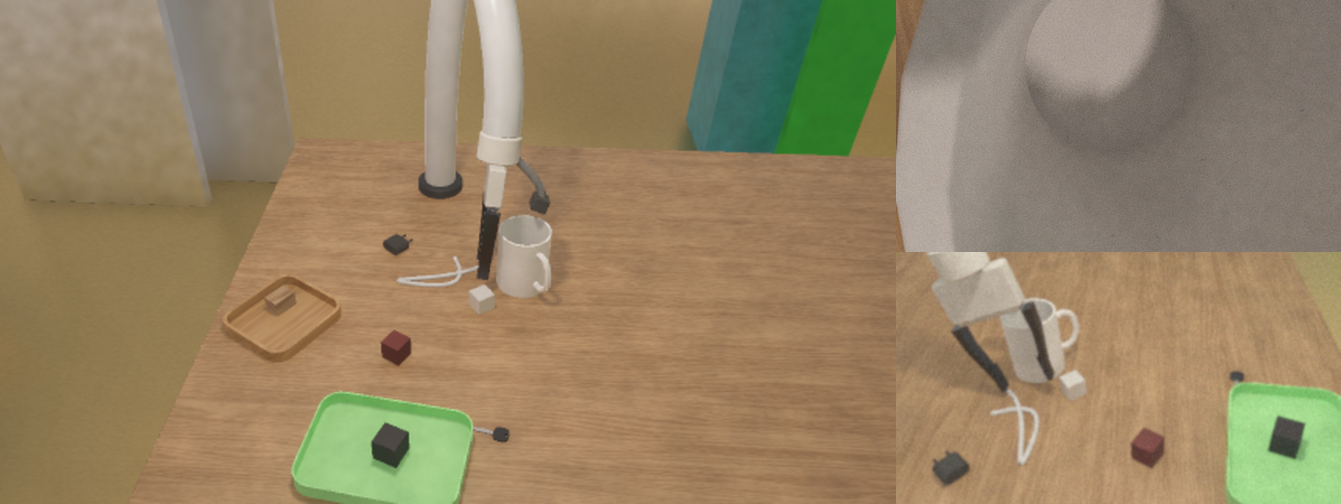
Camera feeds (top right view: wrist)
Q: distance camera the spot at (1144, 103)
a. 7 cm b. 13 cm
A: b.
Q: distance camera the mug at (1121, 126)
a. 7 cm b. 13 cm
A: b.
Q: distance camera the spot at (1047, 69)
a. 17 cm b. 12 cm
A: b.
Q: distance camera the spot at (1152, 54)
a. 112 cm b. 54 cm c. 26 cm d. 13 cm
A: d.
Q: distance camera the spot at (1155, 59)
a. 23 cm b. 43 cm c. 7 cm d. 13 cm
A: d.
